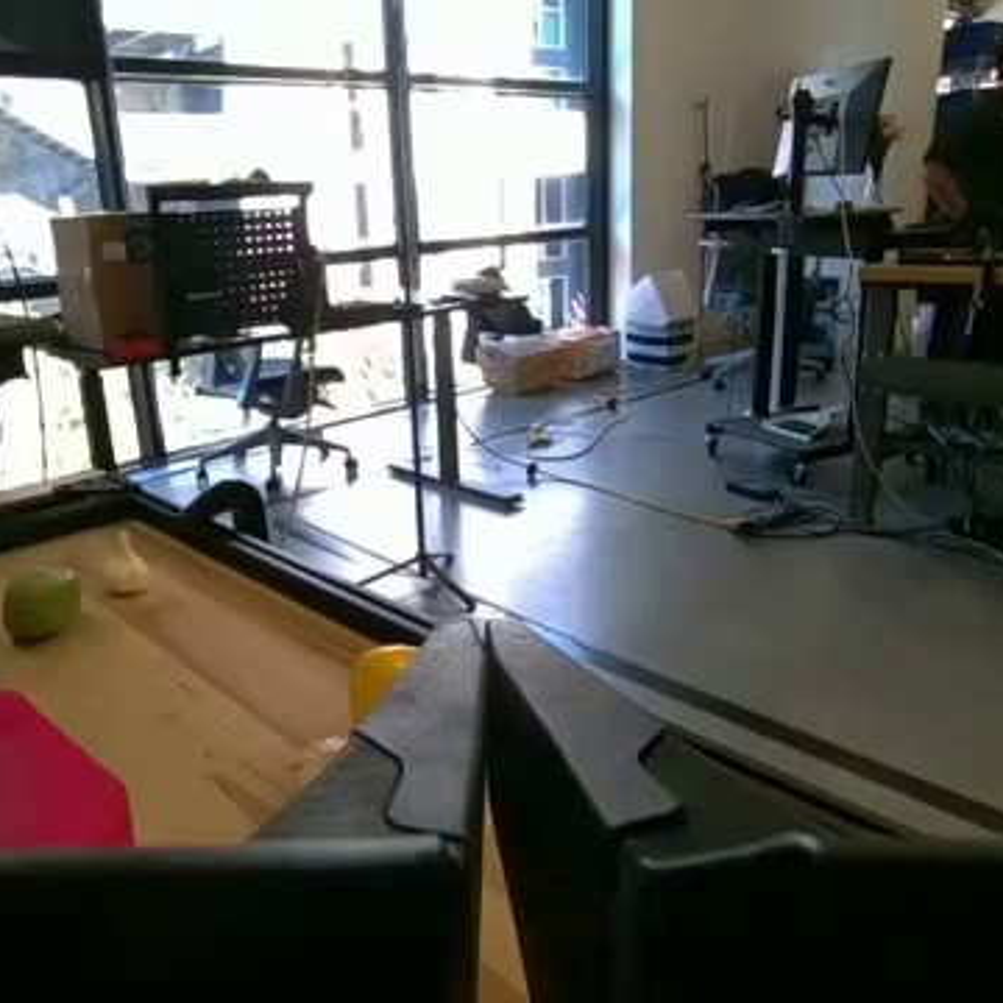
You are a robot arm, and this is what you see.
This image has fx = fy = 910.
distance from camera to the green fruit? (in millimetres) No need to be exact. Digits only.
564

For my lab report, what is the width of the green fruit? (in millimetres) No need to be exact. Digits only.
45

